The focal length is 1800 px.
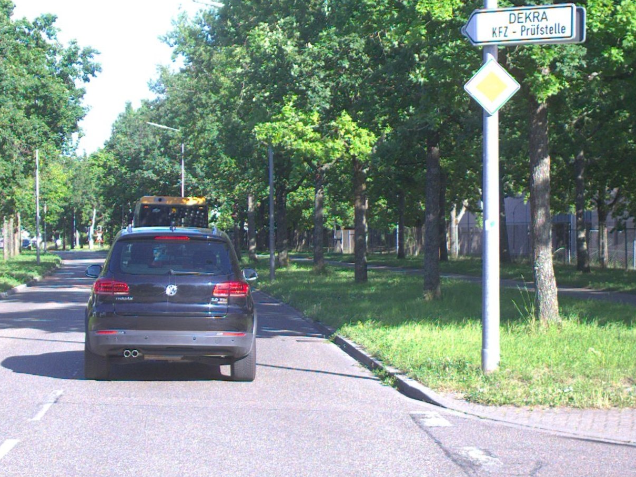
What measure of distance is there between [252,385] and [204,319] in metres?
1.09

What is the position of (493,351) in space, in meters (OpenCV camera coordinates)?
(2.02, 1.29, 20.86)

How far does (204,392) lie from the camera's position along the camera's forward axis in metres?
18.0

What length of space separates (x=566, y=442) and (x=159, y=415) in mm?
3630

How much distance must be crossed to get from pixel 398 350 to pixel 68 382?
4675mm

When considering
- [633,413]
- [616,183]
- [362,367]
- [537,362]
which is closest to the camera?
[633,413]

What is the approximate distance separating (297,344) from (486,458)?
13.3 metres

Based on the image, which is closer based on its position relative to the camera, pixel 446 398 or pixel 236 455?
pixel 236 455

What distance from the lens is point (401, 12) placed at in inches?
911

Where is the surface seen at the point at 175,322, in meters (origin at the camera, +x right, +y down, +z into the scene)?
(-1.44, 0.85, 18.27)

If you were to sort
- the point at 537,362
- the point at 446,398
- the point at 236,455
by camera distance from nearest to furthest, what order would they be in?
the point at 236,455
the point at 446,398
the point at 537,362

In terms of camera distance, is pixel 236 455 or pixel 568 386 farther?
pixel 568 386

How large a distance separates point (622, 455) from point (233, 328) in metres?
5.89

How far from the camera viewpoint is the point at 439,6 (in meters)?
22.1

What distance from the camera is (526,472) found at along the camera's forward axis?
12.2 metres

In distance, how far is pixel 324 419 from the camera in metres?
15.7

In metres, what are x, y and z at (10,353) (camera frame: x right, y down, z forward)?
(-4.08, 1.51, 23.79)

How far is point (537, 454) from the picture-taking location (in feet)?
43.3

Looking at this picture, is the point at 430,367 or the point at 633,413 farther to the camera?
the point at 430,367

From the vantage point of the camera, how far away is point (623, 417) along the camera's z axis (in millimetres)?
15883

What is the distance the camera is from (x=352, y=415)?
631 inches

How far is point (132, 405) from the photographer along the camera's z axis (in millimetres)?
16562

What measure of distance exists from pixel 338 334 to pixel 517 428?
43.8 feet
